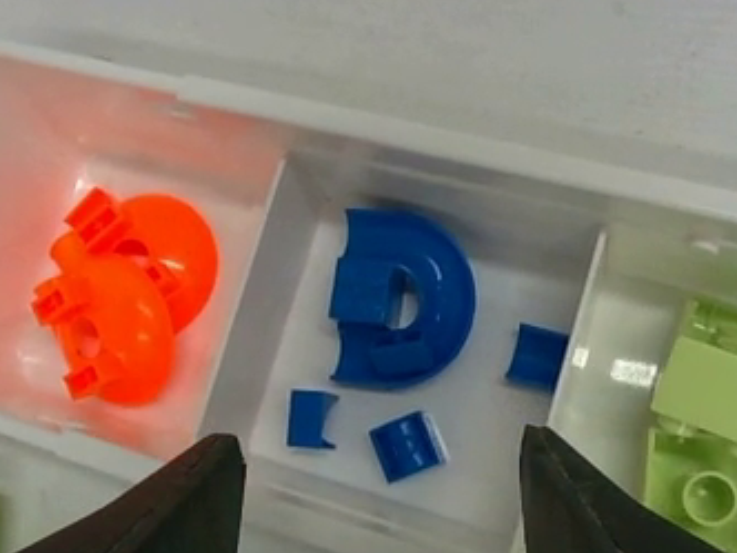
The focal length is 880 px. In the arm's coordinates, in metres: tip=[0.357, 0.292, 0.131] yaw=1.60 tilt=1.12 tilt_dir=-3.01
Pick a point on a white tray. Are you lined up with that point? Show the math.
White tray: pixel (462, 154)
Where the gripper would land if lowered straight down: (470, 487)
Error right in the picture ≈ 0.010 m
Error up in the picture ≈ 0.071 m
Picture right, in the arm's axes = (cos(yaw), sin(yaw)) = (cos(1.60), sin(1.60)) = (-0.029, 1.000)
Picture up, in the arm's axes = (-sin(yaw), cos(yaw)) = (-1.000, -0.029)
Move = error right * picture right + error up * picture up = 0.010 * (-0.029, 1.000) + 0.071 * (-1.000, -0.029) = (-0.071, 0.008) m
Target = tip + move = (0.357, 0.292) + (-0.071, 0.008) = (0.286, 0.300) m
Length of the move = sqrt((-0.071)^2 + 0.008^2) = 0.071 m
Lined up (within 0.02 m)? 0.071 >= 0.02, so no
